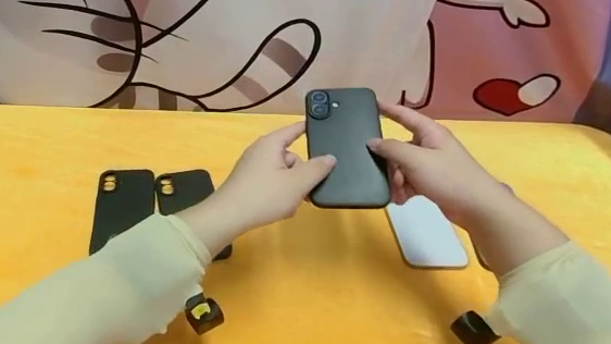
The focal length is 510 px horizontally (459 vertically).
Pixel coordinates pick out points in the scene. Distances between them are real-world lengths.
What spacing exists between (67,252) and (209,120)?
31.7 centimetres

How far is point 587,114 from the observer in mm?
857

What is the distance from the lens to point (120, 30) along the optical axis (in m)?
0.664

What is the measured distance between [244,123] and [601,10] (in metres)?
0.485

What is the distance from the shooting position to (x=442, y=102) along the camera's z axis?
821 millimetres

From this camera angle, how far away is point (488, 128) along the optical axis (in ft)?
2.765

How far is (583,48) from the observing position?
755 millimetres

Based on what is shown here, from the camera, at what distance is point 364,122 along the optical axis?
54.5 cm

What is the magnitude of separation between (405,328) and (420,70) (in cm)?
39.6

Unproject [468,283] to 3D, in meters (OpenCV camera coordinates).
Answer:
(0.169, 0.128, 0.625)

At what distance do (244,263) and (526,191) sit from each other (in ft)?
1.282

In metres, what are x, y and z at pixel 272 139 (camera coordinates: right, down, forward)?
(-0.032, -0.034, 0.503)

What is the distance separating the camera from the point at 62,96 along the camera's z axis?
2.420ft

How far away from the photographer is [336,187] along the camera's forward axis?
19.87 inches

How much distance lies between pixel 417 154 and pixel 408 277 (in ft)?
0.647

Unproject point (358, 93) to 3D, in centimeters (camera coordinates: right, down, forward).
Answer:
(5.6, -9.3, 55.9)

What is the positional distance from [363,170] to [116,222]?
1.005 feet

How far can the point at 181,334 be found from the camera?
1.707ft
